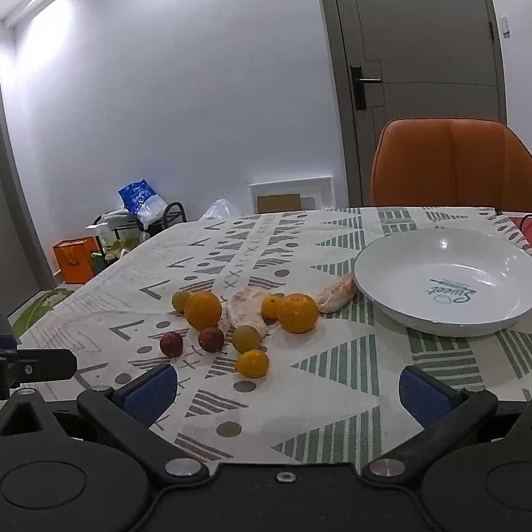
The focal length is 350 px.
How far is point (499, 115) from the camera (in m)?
1.388
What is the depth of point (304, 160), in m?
1.776
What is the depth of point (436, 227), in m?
0.505
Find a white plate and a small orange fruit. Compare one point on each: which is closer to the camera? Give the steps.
White plate: pixel (443, 282), depth ≈ 36.5 cm
Small orange fruit: pixel (251, 364), depth ≈ 28.3 cm
Depths: 28.3 < 36.5
Closer to the camera: small orange fruit
